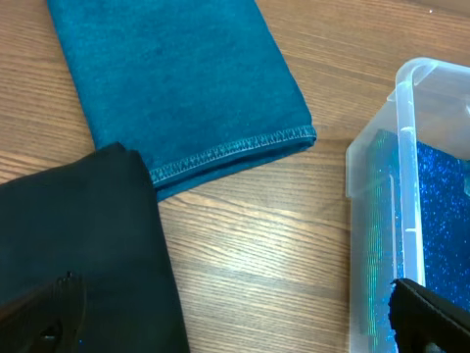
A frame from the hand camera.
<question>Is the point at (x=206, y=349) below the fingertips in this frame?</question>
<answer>Yes.</answer>
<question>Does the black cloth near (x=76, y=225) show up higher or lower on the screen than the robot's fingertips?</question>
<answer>Higher.</answer>
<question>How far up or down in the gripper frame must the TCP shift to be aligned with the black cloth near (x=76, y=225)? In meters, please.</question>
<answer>0.078 m down.</answer>
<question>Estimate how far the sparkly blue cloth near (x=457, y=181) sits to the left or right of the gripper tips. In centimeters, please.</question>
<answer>22.7 cm to the right.</answer>
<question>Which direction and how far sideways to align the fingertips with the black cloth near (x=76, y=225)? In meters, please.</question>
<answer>0.131 m to the left.</answer>
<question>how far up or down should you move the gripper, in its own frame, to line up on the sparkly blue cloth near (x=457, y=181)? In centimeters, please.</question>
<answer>7.4 cm down.</answer>
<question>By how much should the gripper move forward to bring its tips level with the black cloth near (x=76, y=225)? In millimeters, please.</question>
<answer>146 mm.</answer>
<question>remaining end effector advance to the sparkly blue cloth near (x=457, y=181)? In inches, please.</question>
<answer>8.6 in.</answer>
